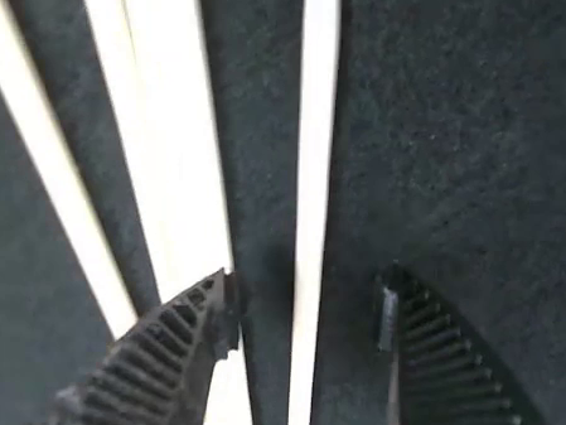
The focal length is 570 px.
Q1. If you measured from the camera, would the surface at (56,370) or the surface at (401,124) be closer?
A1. the surface at (401,124)

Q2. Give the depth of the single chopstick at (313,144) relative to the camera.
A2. 11.9 cm

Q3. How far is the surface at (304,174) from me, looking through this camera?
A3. 12.3 cm

